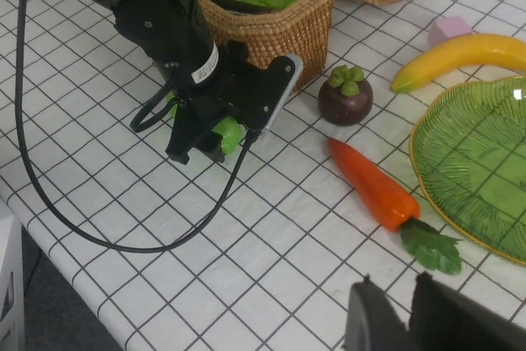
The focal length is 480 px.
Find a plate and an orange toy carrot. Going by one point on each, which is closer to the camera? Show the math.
Plate: at (475, 134), depth ≈ 57.0 cm
Orange toy carrot: at (391, 204), depth ≈ 49.0 cm
Compare the depths: 49.0 < 57.0
Closer to the camera: orange toy carrot
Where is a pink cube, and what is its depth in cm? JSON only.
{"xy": [450, 27], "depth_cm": 62.8}
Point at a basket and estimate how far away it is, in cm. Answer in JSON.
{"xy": [289, 31], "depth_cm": 54.4}
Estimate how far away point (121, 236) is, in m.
0.54
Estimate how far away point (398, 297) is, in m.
0.47
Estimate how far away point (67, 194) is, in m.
0.58
